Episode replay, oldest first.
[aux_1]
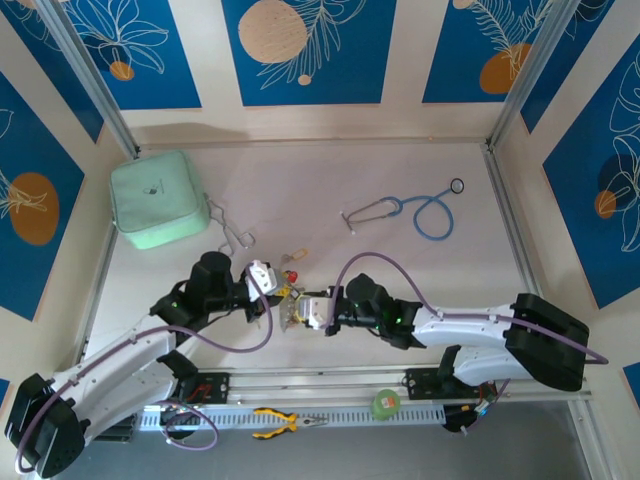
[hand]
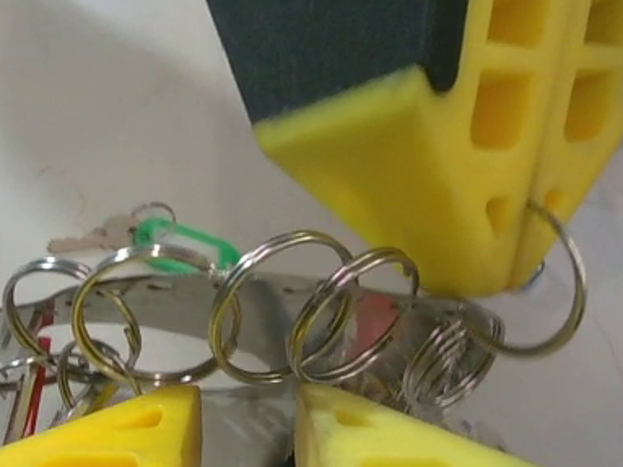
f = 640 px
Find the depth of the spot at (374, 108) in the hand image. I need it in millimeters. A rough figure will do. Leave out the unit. 76
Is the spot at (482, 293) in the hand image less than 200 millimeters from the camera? yes
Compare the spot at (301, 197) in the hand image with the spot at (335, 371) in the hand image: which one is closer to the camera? spot at (335, 371) in the hand image
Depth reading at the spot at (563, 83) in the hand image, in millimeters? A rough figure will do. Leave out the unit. 88
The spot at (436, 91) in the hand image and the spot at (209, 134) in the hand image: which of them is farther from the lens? spot at (209, 134) in the hand image
